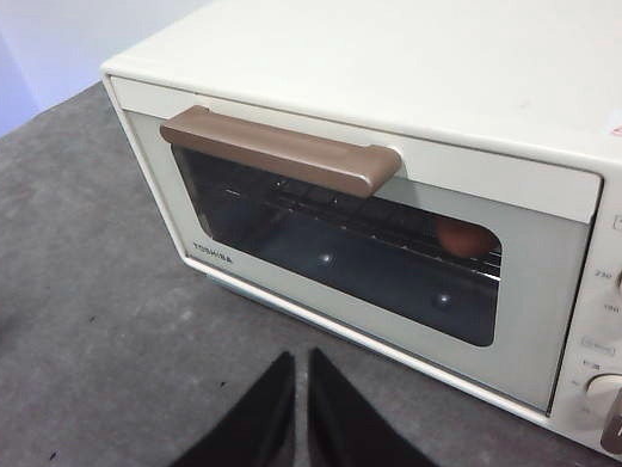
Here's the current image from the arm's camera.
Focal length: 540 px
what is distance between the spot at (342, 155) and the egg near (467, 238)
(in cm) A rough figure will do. 8cm.
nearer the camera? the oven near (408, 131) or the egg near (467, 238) The oven.
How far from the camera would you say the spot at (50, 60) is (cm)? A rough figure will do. 121cm.
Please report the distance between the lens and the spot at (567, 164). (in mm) 197mm.
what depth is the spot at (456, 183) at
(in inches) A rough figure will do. 9in.
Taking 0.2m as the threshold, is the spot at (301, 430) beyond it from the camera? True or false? True.
